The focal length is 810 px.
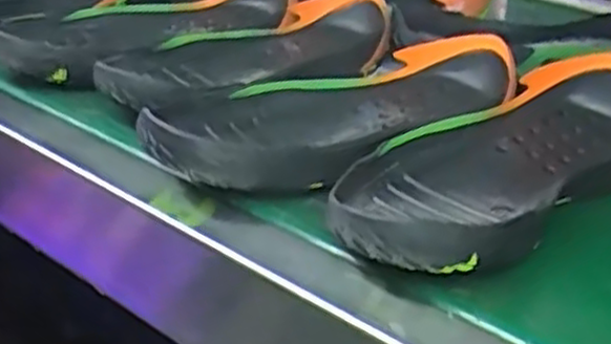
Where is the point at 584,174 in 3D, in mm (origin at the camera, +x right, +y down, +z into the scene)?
(158, 2, 466)

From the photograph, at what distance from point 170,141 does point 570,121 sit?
274 millimetres

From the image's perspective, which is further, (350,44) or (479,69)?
(350,44)

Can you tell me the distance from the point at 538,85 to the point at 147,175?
26.1cm

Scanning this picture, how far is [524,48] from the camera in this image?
2.178 ft

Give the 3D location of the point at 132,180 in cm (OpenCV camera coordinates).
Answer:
(-10.7, 0.6, 49.8)

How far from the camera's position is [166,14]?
0.716 m

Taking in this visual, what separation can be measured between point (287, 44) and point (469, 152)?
23.7 centimetres

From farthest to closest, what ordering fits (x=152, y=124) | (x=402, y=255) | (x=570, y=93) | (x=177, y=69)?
1. (x=177, y=69)
2. (x=570, y=93)
3. (x=152, y=124)
4. (x=402, y=255)

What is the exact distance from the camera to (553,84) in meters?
0.542

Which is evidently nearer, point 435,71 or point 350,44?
point 435,71

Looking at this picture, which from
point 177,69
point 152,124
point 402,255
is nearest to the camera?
point 402,255

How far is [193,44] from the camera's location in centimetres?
64.4

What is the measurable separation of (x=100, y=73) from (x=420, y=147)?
210 mm

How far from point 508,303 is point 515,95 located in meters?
0.192

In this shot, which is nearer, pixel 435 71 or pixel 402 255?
pixel 402 255

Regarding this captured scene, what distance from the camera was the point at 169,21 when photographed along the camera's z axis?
708 millimetres

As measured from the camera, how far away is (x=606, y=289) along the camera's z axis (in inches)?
15.93

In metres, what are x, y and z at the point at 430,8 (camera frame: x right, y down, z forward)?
(0.121, -0.157, 0.789)

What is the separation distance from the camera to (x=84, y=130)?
54.4 cm

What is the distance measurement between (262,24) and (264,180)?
0.281 meters

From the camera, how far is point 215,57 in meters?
0.646

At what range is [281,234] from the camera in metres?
0.432
